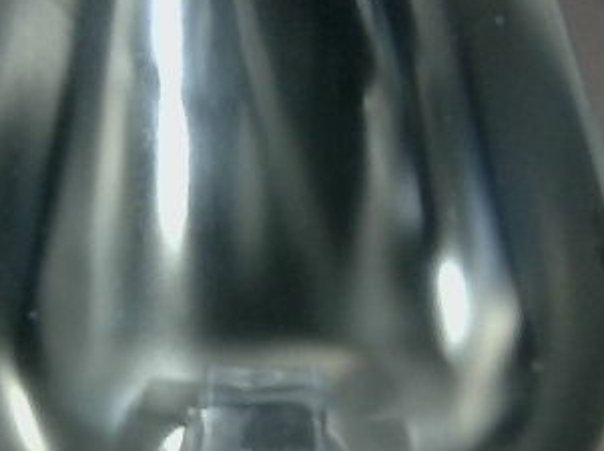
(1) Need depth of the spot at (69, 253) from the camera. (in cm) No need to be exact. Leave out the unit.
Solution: 13
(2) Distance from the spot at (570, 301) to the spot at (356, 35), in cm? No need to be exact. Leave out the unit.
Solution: 5
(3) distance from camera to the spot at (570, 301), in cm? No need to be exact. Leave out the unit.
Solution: 14
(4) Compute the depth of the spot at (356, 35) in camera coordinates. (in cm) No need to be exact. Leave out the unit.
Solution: 14
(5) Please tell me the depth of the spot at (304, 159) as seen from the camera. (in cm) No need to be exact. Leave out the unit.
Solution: 14
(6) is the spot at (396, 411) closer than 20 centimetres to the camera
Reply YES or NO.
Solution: YES
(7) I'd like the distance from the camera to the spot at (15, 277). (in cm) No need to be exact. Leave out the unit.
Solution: 13
